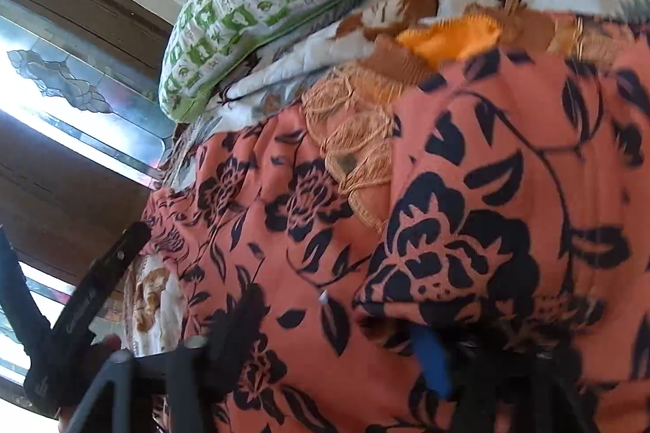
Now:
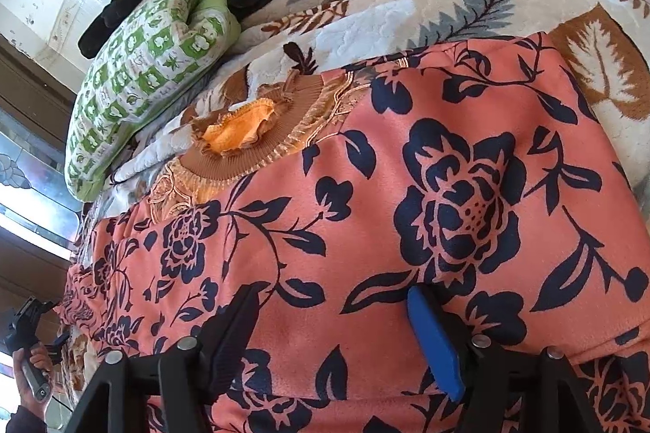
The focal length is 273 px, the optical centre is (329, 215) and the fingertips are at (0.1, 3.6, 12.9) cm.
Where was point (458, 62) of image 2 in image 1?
out of view
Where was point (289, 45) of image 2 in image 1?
out of view
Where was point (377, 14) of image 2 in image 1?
out of view
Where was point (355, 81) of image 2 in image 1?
[587, 31]
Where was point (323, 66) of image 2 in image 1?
[534, 6]
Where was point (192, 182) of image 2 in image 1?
[389, 88]
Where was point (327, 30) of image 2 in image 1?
out of view
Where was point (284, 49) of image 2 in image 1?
out of view
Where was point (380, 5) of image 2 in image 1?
out of view
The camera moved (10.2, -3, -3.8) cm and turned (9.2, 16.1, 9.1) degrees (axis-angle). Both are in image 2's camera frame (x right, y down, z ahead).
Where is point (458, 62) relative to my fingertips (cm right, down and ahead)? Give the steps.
Match in image 1: out of view, so can't triangulate
Estimated depth ≈ 13.5 cm
Right of the camera ≈ 7.9 cm
Down from the camera ≈ -9.4 cm
From the fingertips = (right, down, depth) − fingertips = (7.9, -9.4, 13.5) − (0.1, 3.6, 12.9) = (7.8, -13.0, 0.6) cm
Between the fingers? no
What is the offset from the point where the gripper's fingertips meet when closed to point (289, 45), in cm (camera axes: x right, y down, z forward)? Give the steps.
Match in image 1: out of view, so can't triangulate
Estimated depth ≈ 23.8 cm
Right of the camera ≈ -4.2 cm
Down from the camera ≈ -17.3 cm
From the fingertips = (right, down, depth) − fingertips = (-4.2, -17.3, 23.8) − (0.1, 3.6, 12.9) = (-4.3, -20.9, 10.9) cm
Between the fingers? no
